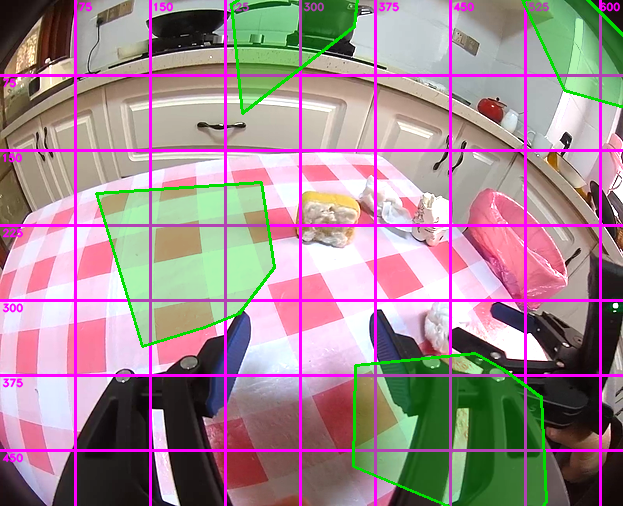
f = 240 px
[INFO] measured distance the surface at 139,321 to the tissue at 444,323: 11.1 in
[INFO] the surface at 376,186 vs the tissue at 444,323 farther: the surface at 376,186
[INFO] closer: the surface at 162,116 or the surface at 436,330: the surface at 436,330
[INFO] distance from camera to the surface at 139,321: 6.9 in
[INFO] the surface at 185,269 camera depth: 8.8 in
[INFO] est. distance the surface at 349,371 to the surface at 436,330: 3.6 in
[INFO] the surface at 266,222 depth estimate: 11.4 in
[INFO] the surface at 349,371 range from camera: 7.3 in
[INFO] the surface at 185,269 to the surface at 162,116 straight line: 20.6 in
